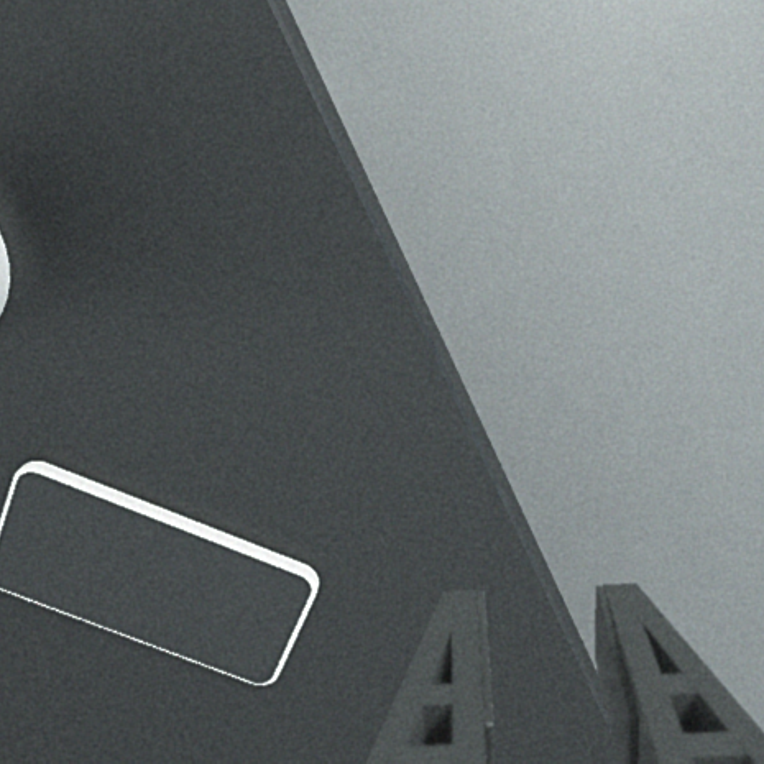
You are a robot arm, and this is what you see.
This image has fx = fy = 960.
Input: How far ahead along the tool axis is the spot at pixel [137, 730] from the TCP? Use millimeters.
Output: Close to 301 millimeters.
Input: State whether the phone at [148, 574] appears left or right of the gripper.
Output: Left, judging by the image.
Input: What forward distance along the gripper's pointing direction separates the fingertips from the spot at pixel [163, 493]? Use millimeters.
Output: About 301 millimeters, forward only.
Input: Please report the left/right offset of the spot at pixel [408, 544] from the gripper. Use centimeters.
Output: It's 3.3 centimeters to the left.
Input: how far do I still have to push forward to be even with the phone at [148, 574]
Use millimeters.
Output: Looks like 293 millimeters.
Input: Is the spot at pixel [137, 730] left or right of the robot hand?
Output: I'm going with left.
